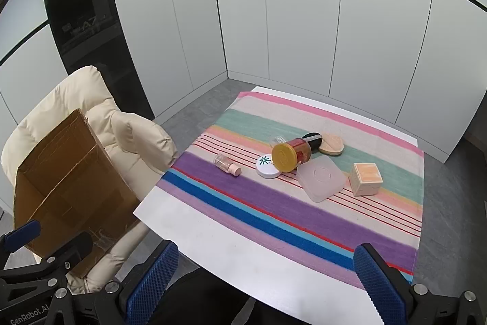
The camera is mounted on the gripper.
To pick up the translucent square case at (x=319, y=178), how wide is it across, in mm?
Answer: 82
how far away is the peach cube box at (x=366, y=178) from the camera in this shot
Give it in mm.
Answer: 363
Tell me the distance from the viewpoint to the striped cloth at (x=298, y=213). Give it in mm.
Answer: 379
Camera distance of the beige puff at (x=332, y=143), in mm?
Answer: 457
